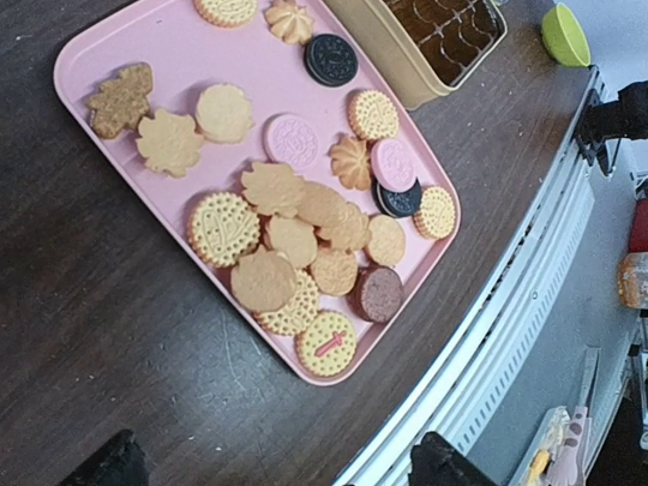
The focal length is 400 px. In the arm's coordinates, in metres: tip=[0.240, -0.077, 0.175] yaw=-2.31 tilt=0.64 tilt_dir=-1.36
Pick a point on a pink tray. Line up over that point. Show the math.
Pink tray: pixel (161, 31)
Spot straight below the gripper: (173, 348)
Gap right in the image ≈ -0.022 m
Gap up in the image ≈ 0.217 m
Image right, in the arm's axes = (cos(yaw), sin(yaw)) = (cos(-2.31), sin(-2.31)) = (-0.674, -0.739)
Image up, in the arm's axes = (-sin(yaw), cos(yaw)) = (0.739, -0.674)
Move = gap right · image right + gap up · image up = -0.022 · (-0.674, -0.739) + 0.217 · (0.739, -0.674) = (0.175, -0.130) m
New position = tip + move = (0.240, -0.077) + (0.175, -0.130) = (0.415, -0.207) m
Distance to move = √(0.175² + (-0.130)²) = 0.218 m
Lined up already (within 0.02 m)? 0.218 ≥ 0.02, so no
